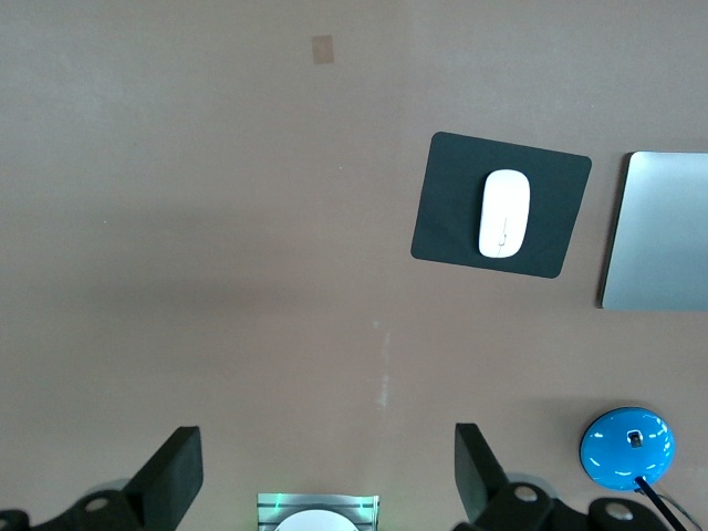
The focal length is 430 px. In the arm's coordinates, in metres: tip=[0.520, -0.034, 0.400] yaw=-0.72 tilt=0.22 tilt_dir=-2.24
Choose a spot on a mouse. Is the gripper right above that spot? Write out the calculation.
Mouse: at (507, 190)
Going straight down, the gripper lands at: (345, 223)
Gap right in the image ≈ 0.200 m
Gap up in the image ≈ 0.040 m
Image right, in the arm's axes = (cos(yaw), sin(yaw)) = (cos(-0.72), sin(-0.72)) = (0.752, -0.659)
Image up, in the arm's axes = (-sin(yaw), cos(yaw)) = (0.659, 0.752)
Move = gap right × image right + gap up × image up = 0.200 × (0.752, -0.659) + 0.040 × (0.659, 0.752) = (0.177, -0.102) m
Target = tip + move = (0.520, -0.034) + (0.177, -0.102) = (0.697, -0.136) m
Distance to move = √(0.177² + (-0.102)²) = 0.204 m
Lined up (within 0.02 m)? 0.204 ≥ 0.02, so no
